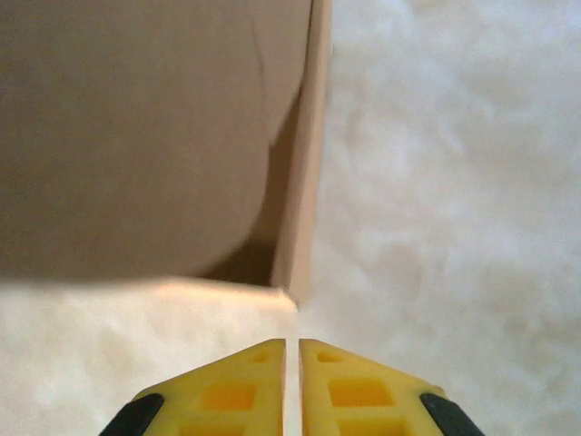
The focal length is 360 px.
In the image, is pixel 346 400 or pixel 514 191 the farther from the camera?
pixel 514 191

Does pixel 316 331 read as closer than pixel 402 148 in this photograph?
Yes

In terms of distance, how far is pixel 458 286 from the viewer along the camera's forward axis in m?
0.15

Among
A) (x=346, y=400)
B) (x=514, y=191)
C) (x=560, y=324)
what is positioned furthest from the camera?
(x=514, y=191)

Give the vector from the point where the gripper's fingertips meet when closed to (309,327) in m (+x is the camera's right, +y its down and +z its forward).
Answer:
(0.007, 0.008, 0.055)

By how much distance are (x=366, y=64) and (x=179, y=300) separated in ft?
0.50

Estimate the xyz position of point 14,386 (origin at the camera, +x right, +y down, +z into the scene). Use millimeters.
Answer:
(-119, 71, 152)

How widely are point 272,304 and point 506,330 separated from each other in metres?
0.09

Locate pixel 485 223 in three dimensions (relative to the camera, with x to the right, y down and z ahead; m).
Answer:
(0.085, 0.001, 0.155)

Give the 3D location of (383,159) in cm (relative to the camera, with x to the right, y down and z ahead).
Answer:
(4.4, -3.0, 17.0)

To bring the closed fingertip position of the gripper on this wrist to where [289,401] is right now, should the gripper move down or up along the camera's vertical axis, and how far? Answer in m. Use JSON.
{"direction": "down", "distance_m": 0.035}

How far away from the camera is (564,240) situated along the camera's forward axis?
149 millimetres

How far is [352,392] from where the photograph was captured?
0.235 feet

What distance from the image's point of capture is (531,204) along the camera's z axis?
15.5 cm

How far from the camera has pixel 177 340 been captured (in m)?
0.15

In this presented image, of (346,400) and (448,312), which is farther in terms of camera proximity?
(448,312)

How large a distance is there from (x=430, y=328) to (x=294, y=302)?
5.6 cm

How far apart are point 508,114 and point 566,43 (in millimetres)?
55

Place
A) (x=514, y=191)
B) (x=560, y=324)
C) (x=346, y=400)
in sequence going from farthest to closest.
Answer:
(x=514, y=191) > (x=560, y=324) > (x=346, y=400)

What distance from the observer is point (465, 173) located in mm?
163

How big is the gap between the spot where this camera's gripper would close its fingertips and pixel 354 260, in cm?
7.0

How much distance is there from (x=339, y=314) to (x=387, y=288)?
0.075ft

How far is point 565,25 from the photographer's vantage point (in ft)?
0.61

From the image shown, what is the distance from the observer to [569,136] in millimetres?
164

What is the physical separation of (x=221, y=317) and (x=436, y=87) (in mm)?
153

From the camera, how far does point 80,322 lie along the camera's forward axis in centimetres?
15.9

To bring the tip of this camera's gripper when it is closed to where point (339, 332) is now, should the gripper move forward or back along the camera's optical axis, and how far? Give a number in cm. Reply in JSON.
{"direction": "forward", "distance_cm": 5.3}
